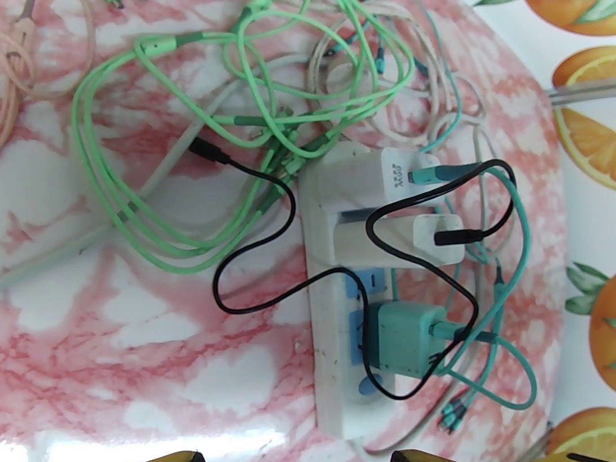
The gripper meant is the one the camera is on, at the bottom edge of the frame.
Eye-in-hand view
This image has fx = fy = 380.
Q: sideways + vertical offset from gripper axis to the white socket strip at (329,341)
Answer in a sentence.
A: Shift 3.0 centimeters right and 5.3 centimeters down.
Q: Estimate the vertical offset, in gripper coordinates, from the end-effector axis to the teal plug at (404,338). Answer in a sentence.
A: The TCP, moving up or down in the end effector's frame to center on the teal plug at (404,338), needs to go 4.0 centimeters down.
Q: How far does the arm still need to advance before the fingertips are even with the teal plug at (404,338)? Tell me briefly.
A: Around 10.6 centimeters to go.
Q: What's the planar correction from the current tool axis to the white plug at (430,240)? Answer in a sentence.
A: It's 7.4 centimeters right and 2.1 centimeters up in the gripper's frame.
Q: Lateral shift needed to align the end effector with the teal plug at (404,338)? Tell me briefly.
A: Maybe 7.1 centimeters right.
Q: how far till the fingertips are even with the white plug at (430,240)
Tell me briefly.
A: Approx. 10.0 centimeters.
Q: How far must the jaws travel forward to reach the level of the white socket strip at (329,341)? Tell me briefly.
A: 12.4 centimeters from the fingertips.
